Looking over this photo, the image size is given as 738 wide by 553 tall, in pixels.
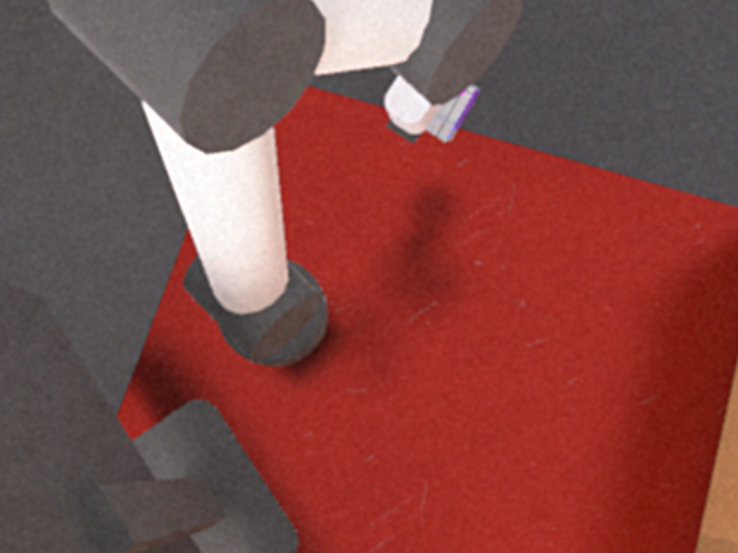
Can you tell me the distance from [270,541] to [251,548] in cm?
2.2

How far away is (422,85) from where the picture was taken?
511 mm

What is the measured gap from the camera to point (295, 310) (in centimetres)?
73.6

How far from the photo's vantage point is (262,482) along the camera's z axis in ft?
2.727

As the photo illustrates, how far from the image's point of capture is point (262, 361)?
0.843 m

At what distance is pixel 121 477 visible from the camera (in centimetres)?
70.2

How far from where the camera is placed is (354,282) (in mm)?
892

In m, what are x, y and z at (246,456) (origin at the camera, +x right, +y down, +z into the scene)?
(-0.143, 0.212, 0.840)

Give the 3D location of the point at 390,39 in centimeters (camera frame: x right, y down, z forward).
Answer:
(1.5, -15.1, 46.6)

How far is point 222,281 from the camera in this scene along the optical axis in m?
0.651

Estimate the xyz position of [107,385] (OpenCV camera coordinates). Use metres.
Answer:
(-0.579, 0.244, 1.625)

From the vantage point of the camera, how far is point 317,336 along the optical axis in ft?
2.786

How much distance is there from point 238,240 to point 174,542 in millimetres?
339

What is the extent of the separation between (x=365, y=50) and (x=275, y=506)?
55.8 cm

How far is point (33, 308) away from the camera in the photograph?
31.17 inches
